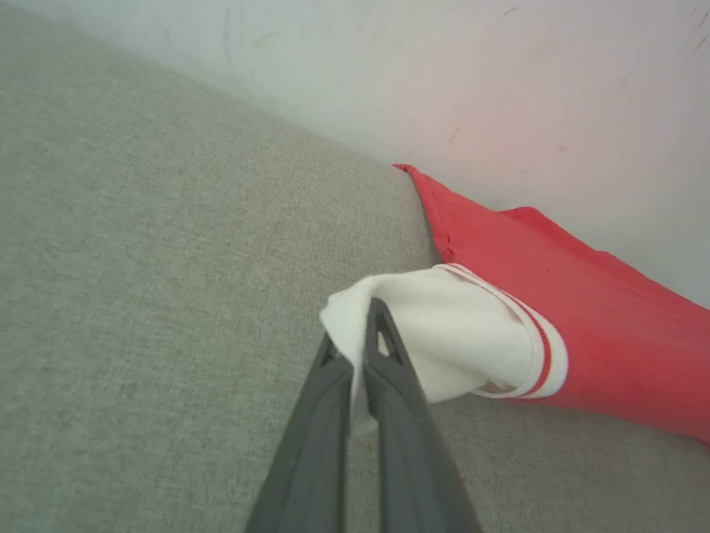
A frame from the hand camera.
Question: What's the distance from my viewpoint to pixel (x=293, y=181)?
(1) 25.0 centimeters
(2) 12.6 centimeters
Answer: 1

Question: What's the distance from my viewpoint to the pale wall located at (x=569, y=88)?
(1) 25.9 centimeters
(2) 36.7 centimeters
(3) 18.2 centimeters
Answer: 2

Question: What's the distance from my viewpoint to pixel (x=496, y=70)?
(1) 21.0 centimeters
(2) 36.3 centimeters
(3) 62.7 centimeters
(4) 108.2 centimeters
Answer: 2

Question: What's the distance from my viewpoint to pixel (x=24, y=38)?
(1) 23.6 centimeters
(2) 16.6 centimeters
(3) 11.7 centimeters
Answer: 1

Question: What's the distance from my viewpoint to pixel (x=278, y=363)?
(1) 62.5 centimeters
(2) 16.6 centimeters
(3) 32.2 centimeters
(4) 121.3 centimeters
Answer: 2

